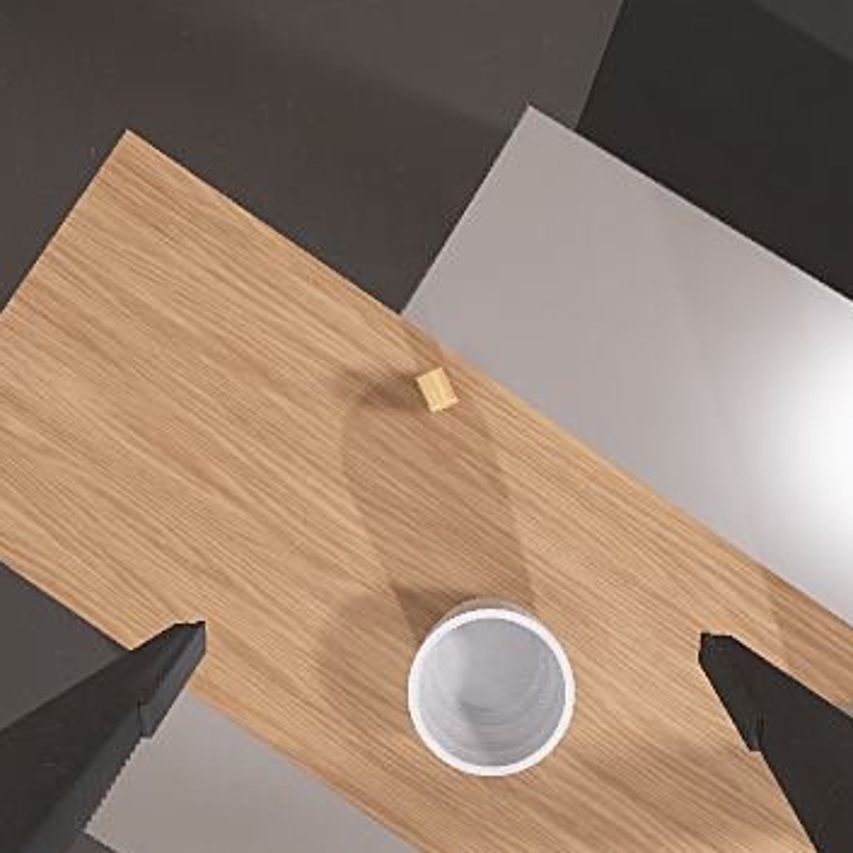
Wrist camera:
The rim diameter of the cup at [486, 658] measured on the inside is 7.6 cm.
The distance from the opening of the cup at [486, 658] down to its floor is 5.8 cm.
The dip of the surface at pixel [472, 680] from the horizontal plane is 0°.
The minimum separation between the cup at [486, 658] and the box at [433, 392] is 10.5 cm.
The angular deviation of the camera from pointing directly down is 3°.
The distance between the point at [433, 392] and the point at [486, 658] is 16.7 cm.
